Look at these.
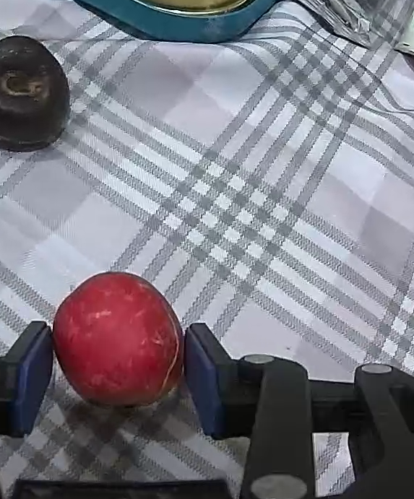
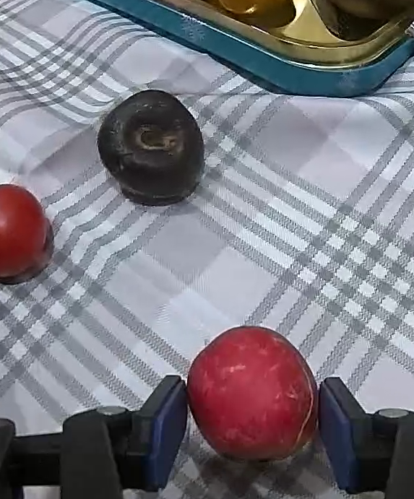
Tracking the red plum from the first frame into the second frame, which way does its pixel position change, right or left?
right
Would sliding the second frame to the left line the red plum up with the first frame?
yes
